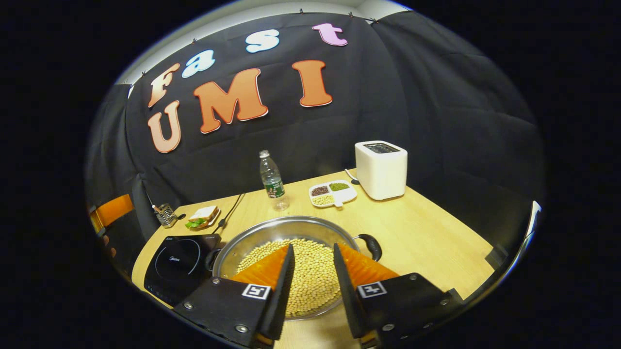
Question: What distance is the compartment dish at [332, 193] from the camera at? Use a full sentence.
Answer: The camera sees the compartment dish at [332, 193] at a depth of 532 mm.

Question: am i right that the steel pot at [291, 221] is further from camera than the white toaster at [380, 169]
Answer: No

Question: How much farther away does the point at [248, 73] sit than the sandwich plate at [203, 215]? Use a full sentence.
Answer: Seen from the camera, the point at [248, 73] lies further off than the sandwich plate at [203, 215] by about 92 mm.

